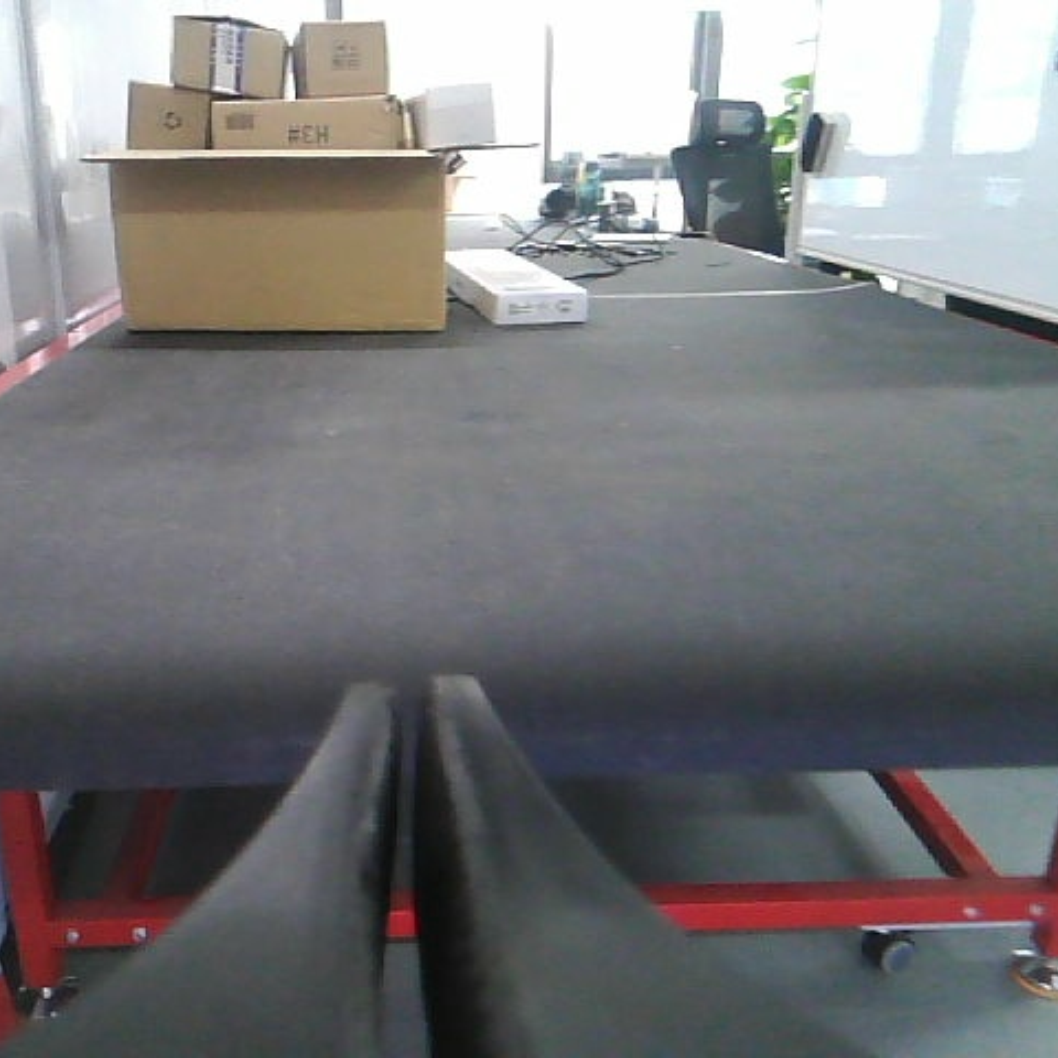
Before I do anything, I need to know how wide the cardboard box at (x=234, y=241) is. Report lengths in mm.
Approximately 236mm
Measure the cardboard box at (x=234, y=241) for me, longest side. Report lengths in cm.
Approximately 44.6cm
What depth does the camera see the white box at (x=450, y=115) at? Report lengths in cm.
Approximately 137.3cm
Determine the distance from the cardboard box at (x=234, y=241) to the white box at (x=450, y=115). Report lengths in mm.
Approximately 338mm
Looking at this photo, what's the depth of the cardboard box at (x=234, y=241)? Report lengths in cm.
Approximately 148.4cm
